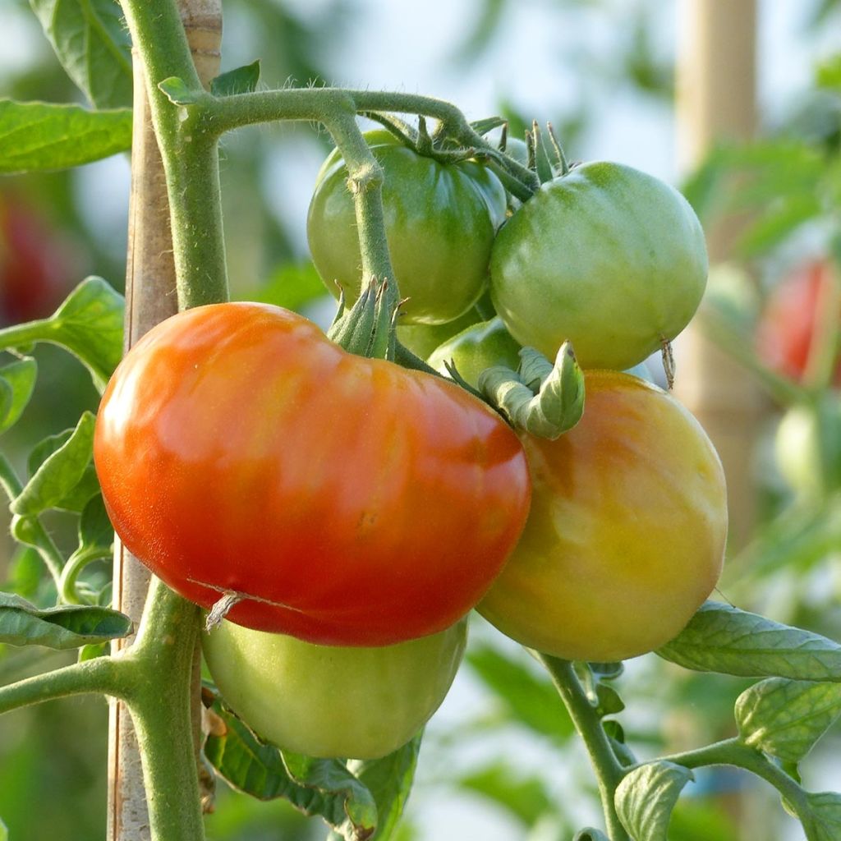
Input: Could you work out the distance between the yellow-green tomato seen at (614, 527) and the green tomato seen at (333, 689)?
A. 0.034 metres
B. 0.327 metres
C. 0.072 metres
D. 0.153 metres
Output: C.
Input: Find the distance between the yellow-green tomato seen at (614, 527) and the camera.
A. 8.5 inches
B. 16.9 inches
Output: B.
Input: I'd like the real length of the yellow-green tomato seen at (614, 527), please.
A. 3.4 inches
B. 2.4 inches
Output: B.
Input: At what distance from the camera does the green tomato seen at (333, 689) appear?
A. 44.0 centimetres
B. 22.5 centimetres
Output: A.
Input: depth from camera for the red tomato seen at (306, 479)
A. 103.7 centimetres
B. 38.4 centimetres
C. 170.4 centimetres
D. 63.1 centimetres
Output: B.
